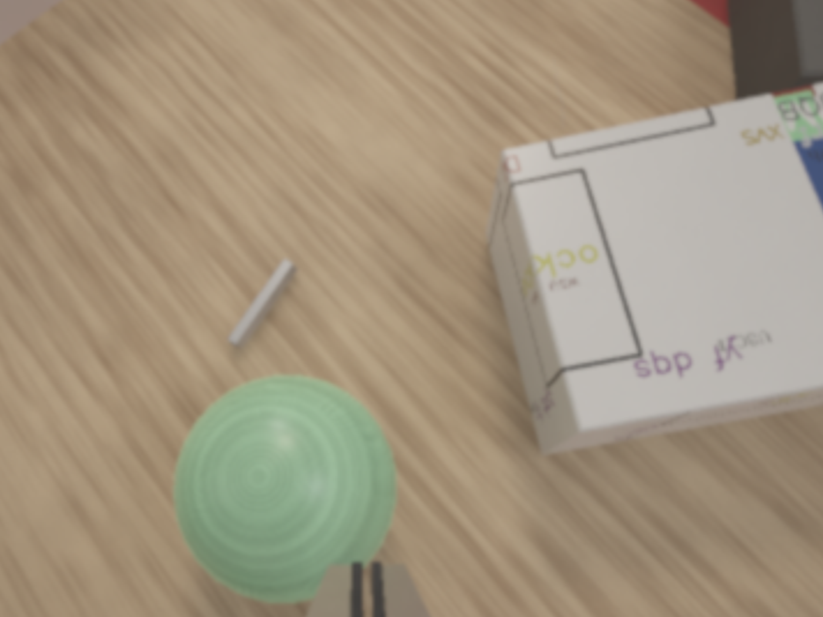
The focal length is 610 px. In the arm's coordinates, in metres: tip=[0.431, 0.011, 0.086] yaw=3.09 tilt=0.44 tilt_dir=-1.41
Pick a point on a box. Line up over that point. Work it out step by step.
Box: pixel (720, 264)
Spot straight below the gripper: (394, 566)
Offset right in the picture ≈ 0.094 m
Offset up in the picture ≈ 0.081 m
Picture right, in the arm's axes = (cos(yaw), sin(yaw)) = (cos(3.09), sin(3.09)) = (-0.999, 0.052)
Picture up, in the arm's axes = (-sin(yaw), cos(yaw)) = (-0.052, -0.999)
Move = offset right × picture right + offset up × picture up = 0.094 × (-0.999, 0.052) + 0.081 × (-0.052, -0.999) = (-0.098, -0.076) m
Target = tip + move = (0.431, 0.011) + (-0.098, -0.076) = (0.333, -0.065) m
Distance to move = √((-0.098)² + (-0.076)²) = 0.124 m
Lined up to begin with (within 0.02 m)? 0.124 ≥ 0.02, so no
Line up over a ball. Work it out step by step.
Ball: pixel (283, 486)
Spot straight below the gripper: (394, 566)
Offset right in the picture ≈ -0.023 m
Offset up in the picture ≈ 0.023 m
Picture right, in the arm's axes = (cos(yaw), sin(yaw)) = (cos(3.09), sin(3.09)) = (-0.999, 0.052)
Picture up, in the arm's axes = (-sin(yaw), cos(yaw)) = (-0.052, -0.999)
Move = offset right × picture right + offset up × picture up = -0.023 × (-0.999, 0.052) + 0.023 × (-0.052, -0.999) = (0.022, -0.024) m
Target = tip + move = (0.431, 0.011) + (0.022, -0.024) = (0.453, -0.013) m
Distance to move = √(0.022² + (-0.024)²) = 0.033 m
Lined up to begin with (within 0.02 m)? 0.033 ≥ 0.02, so no
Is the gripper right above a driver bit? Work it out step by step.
Driver bit: pixel (262, 303)
Spot straight below the gripper: (394, 566)
Offset right in the picture ≈ -0.047 m
Offset up in the picture ≈ 0.095 m
Picture right, in the arm's axes = (cos(yaw), sin(yaw)) = (cos(3.09), sin(3.09)) = (-0.999, 0.052)
Picture up, in the arm's axes = (-sin(yaw), cos(yaw)) = (-0.052, -0.999)
Move = offset right × picture right + offset up × picture up = -0.047 × (-0.999, 0.052) + 0.095 × (-0.052, -0.999) = (0.042, -0.097) m
Target = tip + move = (0.431, 0.011) + (0.042, -0.097) = (0.473, -0.086) m
Distance to move = √(0.042² + (-0.097)²) = 0.106 m
Lined up (within 0.02 m)? 0.106 ≥ 0.02, so no
